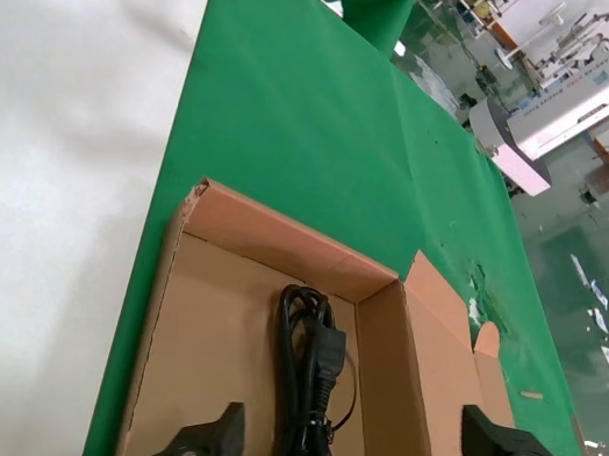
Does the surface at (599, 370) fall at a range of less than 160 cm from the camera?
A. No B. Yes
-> A
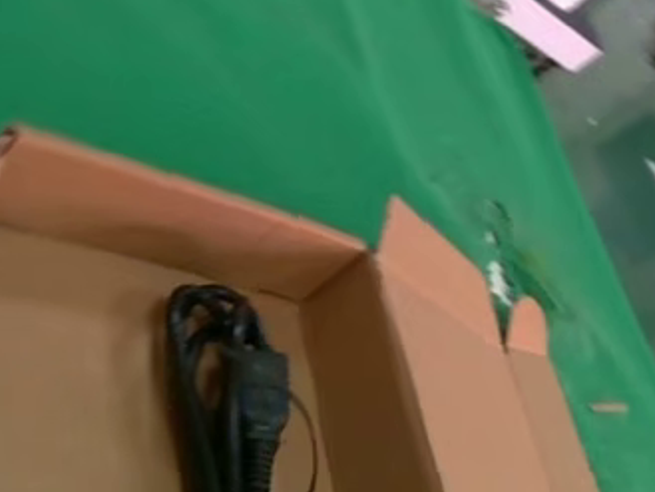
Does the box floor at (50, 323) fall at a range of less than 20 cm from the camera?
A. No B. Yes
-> A
